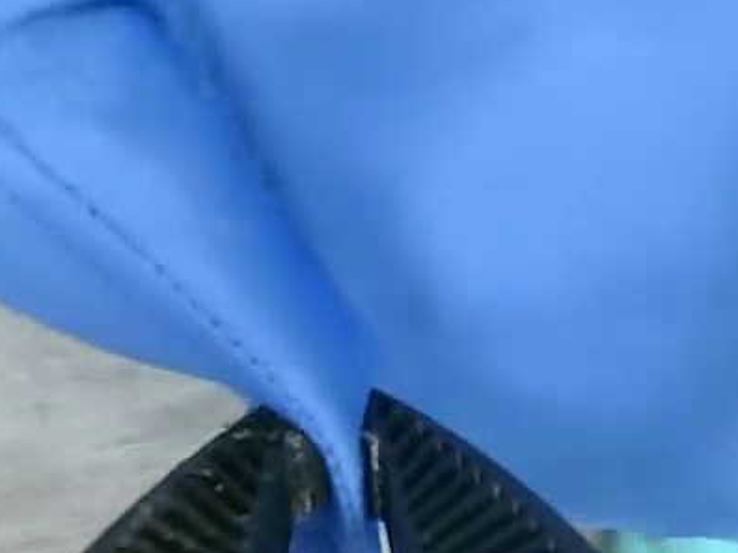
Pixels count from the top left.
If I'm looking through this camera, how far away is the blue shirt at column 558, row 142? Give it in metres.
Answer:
0.142 m.
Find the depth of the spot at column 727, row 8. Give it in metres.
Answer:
0.133 m.
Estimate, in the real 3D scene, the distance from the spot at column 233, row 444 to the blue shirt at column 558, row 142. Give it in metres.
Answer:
0.073 m.
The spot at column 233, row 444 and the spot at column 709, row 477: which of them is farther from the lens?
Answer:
The spot at column 709, row 477.
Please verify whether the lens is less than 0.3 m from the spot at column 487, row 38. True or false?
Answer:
True.
